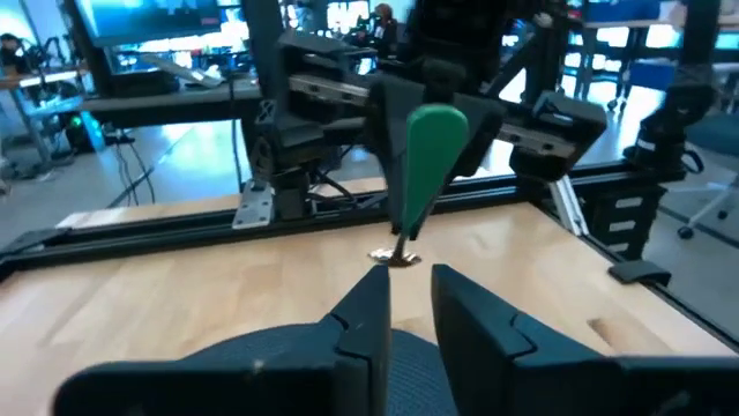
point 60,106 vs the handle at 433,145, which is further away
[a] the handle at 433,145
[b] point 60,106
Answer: b
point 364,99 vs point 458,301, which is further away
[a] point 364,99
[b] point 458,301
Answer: a
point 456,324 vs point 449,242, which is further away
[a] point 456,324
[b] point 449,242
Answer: b
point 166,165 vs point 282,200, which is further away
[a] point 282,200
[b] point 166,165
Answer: b
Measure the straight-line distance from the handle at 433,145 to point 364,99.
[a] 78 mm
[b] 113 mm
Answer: b
